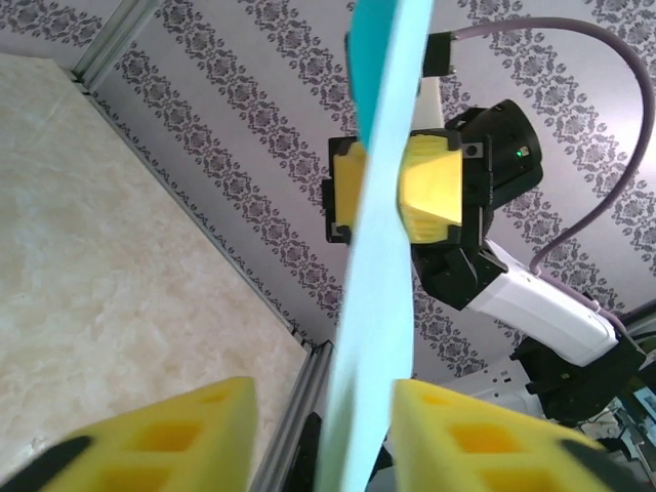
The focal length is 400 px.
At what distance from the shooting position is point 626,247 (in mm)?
704

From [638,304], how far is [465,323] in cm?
30.4

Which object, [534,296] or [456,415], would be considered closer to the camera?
[456,415]

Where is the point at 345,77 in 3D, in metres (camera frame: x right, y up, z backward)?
(0.043, 0.301, -0.703)

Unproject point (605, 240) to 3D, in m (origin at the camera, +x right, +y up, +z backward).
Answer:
(0.502, 0.016, -0.707)

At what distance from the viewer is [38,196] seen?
1.671 ft

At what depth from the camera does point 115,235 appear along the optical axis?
0.573m

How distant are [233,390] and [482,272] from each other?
1.015ft

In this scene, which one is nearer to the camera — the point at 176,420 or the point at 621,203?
the point at 176,420

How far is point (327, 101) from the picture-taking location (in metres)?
0.723

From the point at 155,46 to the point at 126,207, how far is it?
33.6cm

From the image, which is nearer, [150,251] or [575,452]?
[575,452]

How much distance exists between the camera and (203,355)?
0.570 m

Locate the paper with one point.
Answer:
(376,308)

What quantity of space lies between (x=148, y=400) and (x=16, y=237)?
23.8 cm

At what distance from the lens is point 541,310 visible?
0.393 meters

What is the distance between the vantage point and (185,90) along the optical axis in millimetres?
761

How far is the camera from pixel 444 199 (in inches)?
6.90
